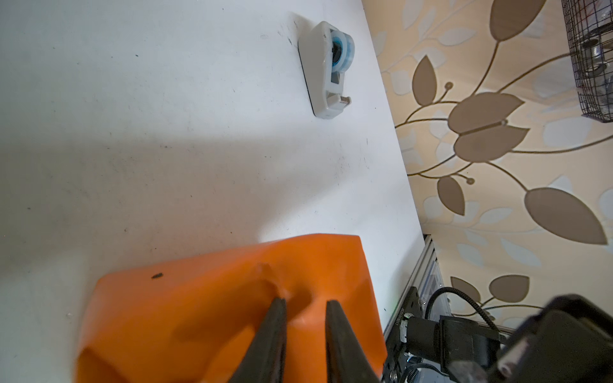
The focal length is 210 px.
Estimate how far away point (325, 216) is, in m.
0.318
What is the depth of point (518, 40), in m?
0.431
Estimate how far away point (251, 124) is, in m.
0.246
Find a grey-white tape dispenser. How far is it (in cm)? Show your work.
Location: (328, 69)
Opposite edges: (304, 74), (350, 65)
Size in pixels = √((350 − 304)² + (74 − 65)²) = 47 px
Real size ≈ 6.9 cm
Depth = focal length × real size / size in pixels = 210 × 6.9 / 47 = 30.8 cm
